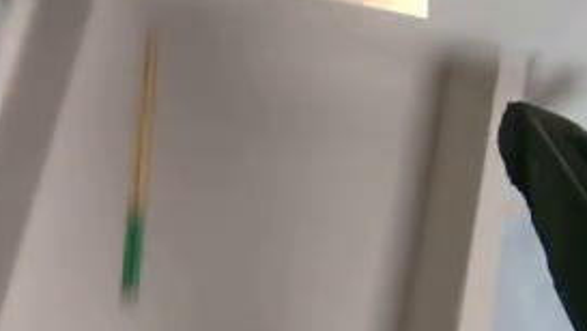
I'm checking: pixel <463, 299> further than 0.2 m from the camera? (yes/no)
yes

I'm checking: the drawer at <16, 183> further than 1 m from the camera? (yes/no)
no

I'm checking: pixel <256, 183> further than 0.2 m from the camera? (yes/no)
yes

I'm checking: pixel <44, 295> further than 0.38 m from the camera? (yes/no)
yes

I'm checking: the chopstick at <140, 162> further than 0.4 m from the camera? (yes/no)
yes

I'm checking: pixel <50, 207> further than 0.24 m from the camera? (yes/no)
yes

